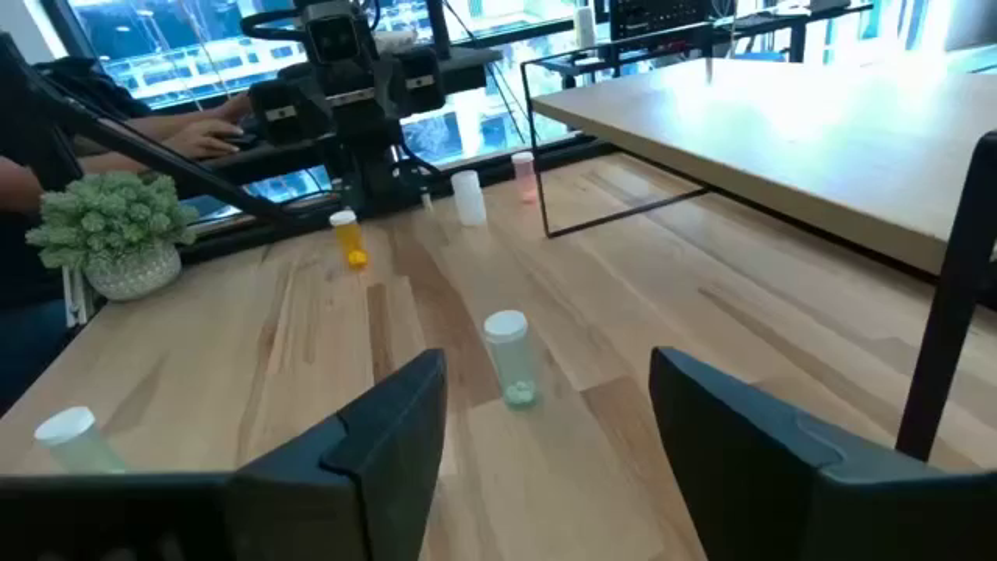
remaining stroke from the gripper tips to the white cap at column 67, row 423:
15.0cm
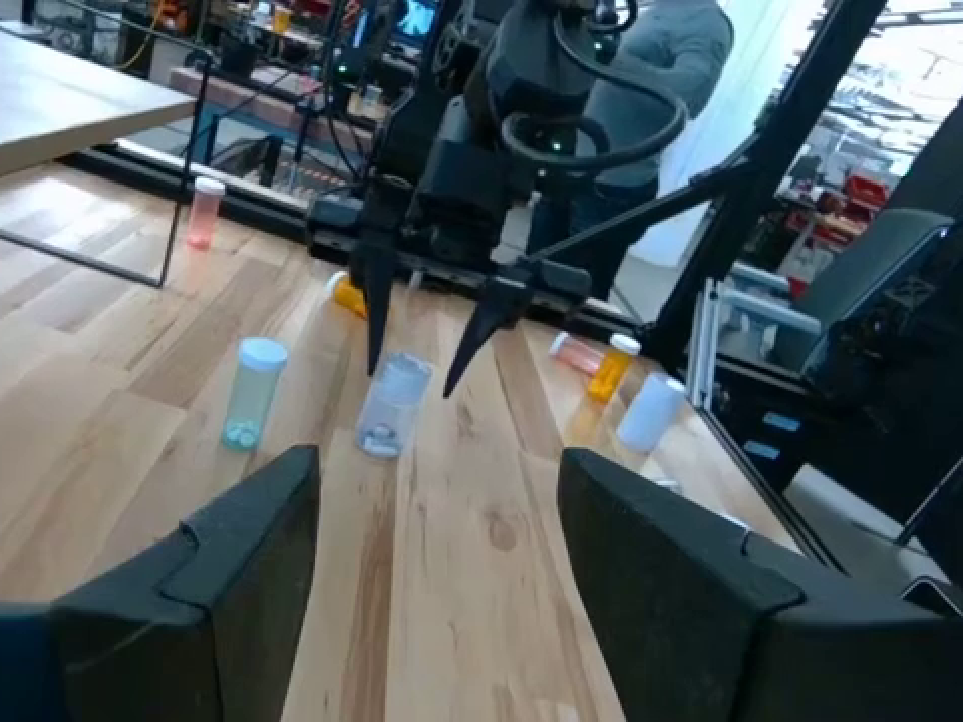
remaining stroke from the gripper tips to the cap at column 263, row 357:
23.3cm
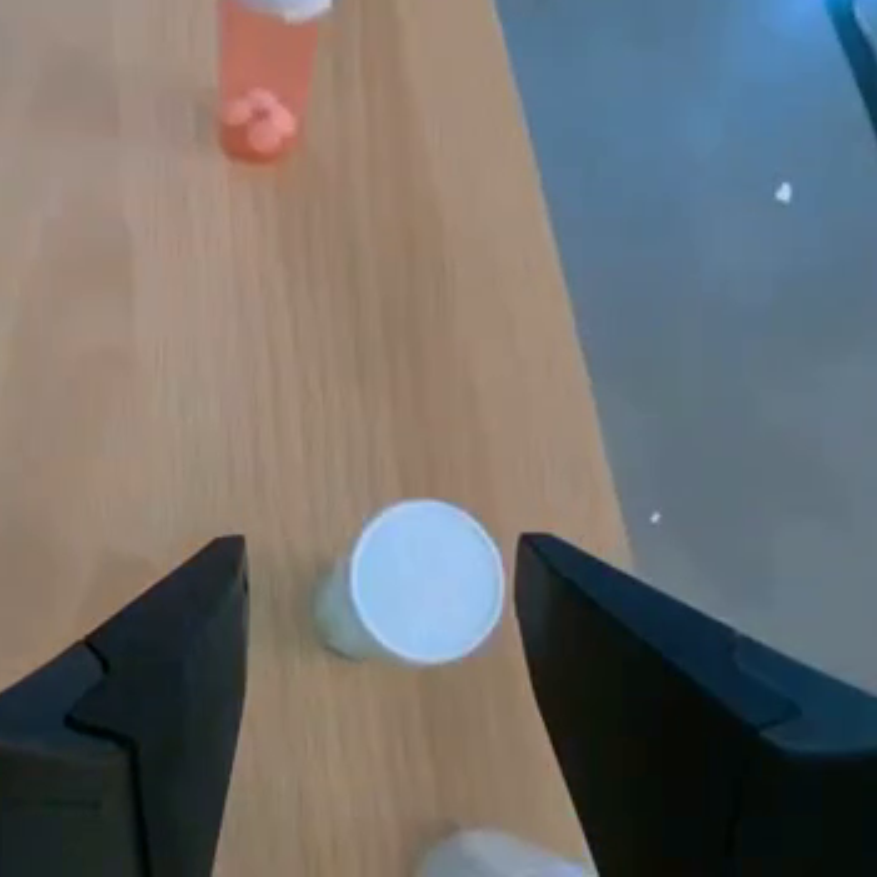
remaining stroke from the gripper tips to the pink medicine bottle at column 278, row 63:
11.3cm
